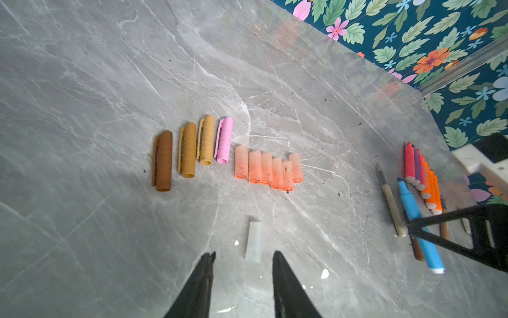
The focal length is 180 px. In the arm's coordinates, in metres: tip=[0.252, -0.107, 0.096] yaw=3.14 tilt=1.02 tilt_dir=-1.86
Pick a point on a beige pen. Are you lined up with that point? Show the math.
Beige pen: pixel (401, 229)
Where the gripper would land if it went straight down: (206, 260)
Error right in the picture ≈ 0.322 m
Error up in the picture ≈ 0.043 m
Picture right, in the arm's axes = (cos(yaw), sin(yaw)) = (cos(3.14), sin(3.14)) = (-1.000, 0.002)
Picture up, in the arm's axes = (-sin(yaw), cos(yaw)) = (-0.002, -1.000)
Move = error right × picture right + error up × picture up = 0.322 × (-1.000, 0.002) + 0.043 × (-0.002, -1.000) = (-0.322, -0.042) m
New position = tip + move = (0.252, -0.107) + (-0.322, -0.042) = (-0.070, -0.149) m
Distance to move = √((-0.322)² + (-0.042)²) = 0.325 m
Lined up (within 0.02 m)? 0.325 ≥ 0.02, so no
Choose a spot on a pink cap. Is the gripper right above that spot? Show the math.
Pink cap: pixel (225, 130)
Where the gripper would land if it went straight down: (206, 260)
Error right in the picture ≈ 0.006 m
Error up in the picture ≈ 0.130 m
Picture right, in the arm's axes = (cos(yaw), sin(yaw)) = (cos(3.14), sin(3.14)) = (-1.000, 0.002)
Picture up, in the arm's axes = (-sin(yaw), cos(yaw)) = (-0.002, -1.000)
Move = error right × picture right + error up × picture up = 0.006 × (-1.000, 0.002) + 0.130 × (-0.002, -1.000) = (-0.006, -0.130) m
New position = tip + move = (0.252, -0.107) + (-0.006, -0.130) = (0.246, -0.237) m
Distance to move = √((-0.006)² + (-0.130)²) = 0.130 m
Lined up (within 0.02 m)? 0.130 ≥ 0.02, so no
